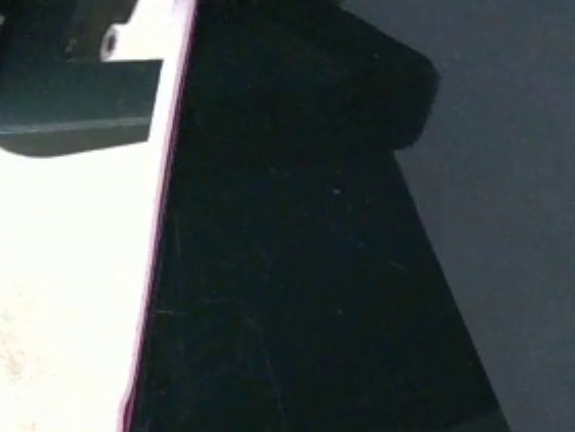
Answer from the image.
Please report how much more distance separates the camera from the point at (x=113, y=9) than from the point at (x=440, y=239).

The point at (x=113, y=9) is 0.057 m farther back.

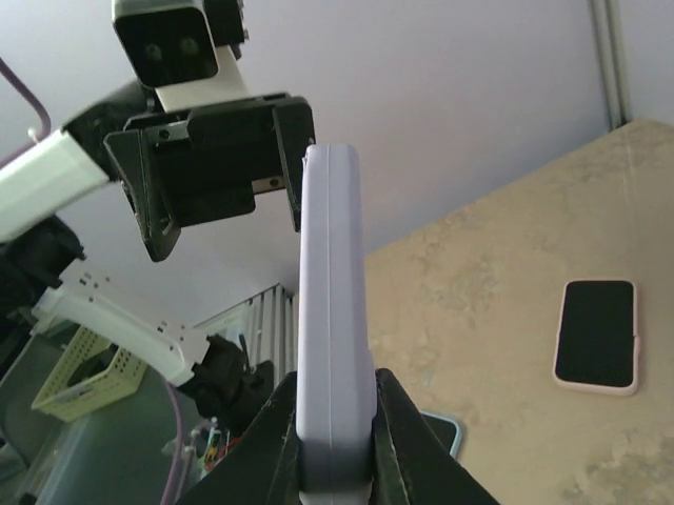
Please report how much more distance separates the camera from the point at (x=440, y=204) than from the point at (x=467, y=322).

The point at (x=440, y=204) is 0.250 m farther back.

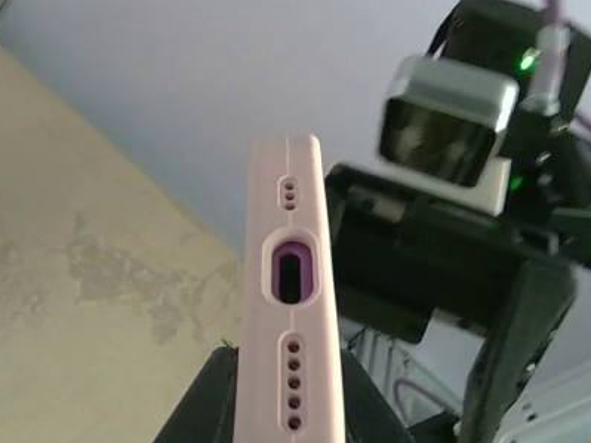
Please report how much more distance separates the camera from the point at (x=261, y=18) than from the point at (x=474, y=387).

The point at (x=261, y=18) is 0.536 m farther back.

